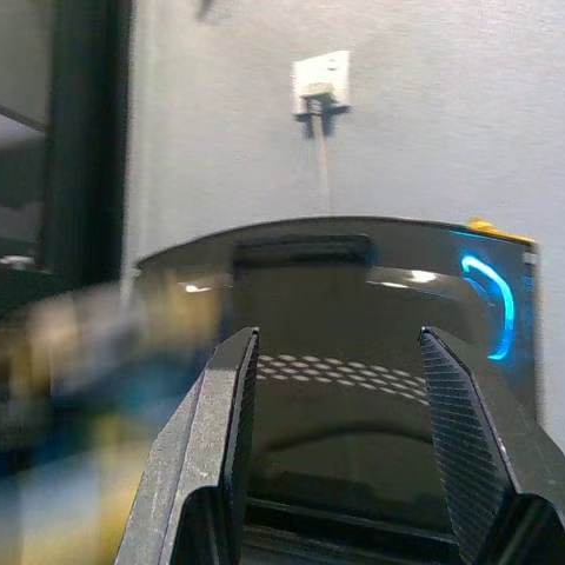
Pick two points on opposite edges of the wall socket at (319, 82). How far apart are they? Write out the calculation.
Real span ≈ 8.0 cm
Edge pixels: (293, 82), (349, 82)
Span in pixels = 349 - 293 = 56 px
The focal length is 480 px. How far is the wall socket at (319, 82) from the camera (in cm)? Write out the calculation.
Depth = focal length × real span / span in pixels = 480 × 8.0 / 56 = 68.6 cm
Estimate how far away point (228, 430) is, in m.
0.074
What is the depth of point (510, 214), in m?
0.555
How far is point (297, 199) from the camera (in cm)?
65.4
